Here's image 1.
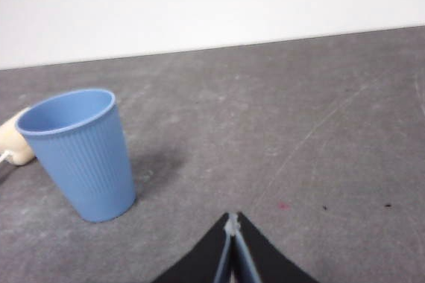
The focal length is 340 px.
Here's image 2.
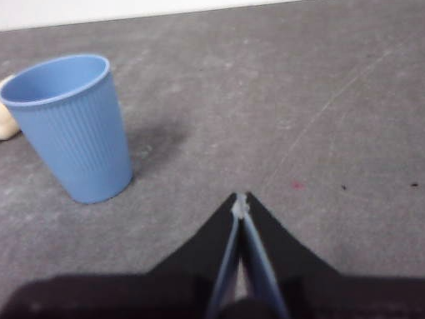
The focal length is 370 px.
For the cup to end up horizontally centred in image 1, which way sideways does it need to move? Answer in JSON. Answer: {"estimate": "right"}
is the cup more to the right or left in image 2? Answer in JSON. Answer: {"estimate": "left"}
